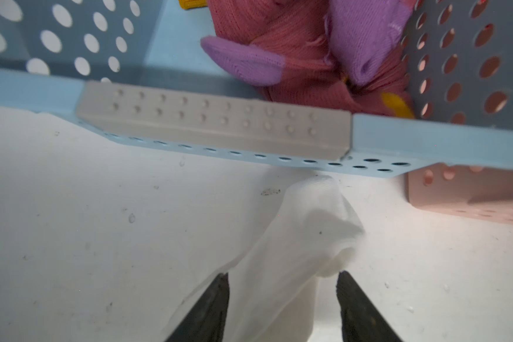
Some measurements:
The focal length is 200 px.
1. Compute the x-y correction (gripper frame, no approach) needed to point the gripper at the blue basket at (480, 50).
right by 8.2 cm / up by 9.2 cm
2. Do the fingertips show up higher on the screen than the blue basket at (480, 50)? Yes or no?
no
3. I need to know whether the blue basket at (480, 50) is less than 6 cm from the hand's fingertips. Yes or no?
no
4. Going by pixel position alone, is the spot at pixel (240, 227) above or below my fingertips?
above
